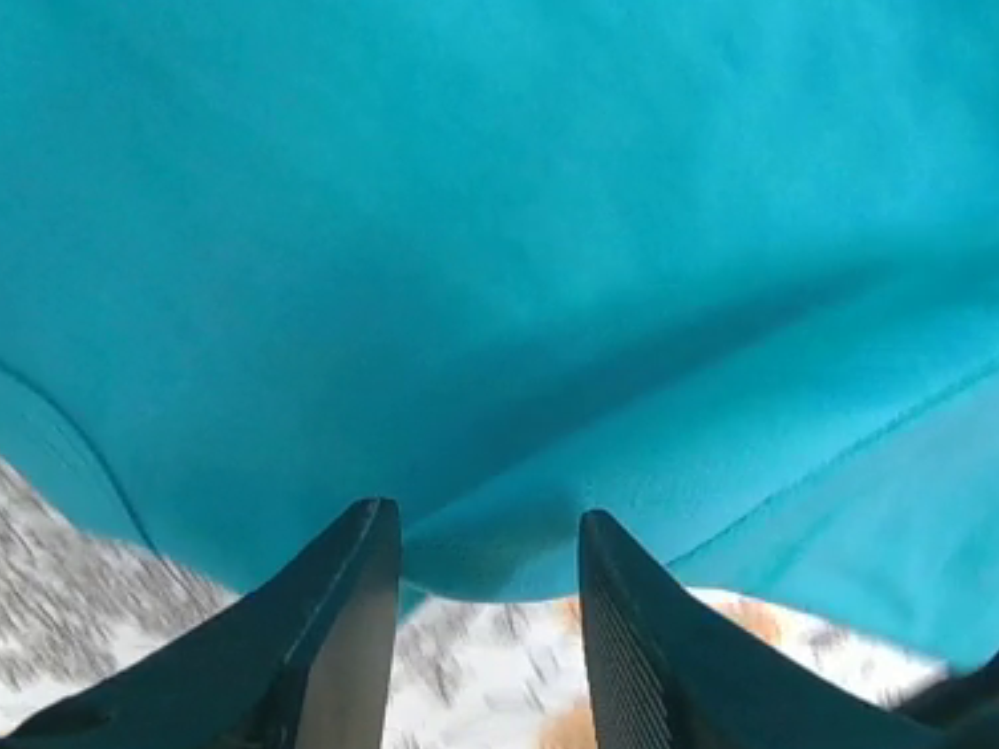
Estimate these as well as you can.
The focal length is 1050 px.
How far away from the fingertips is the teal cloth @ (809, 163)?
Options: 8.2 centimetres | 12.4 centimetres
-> 8.2 centimetres
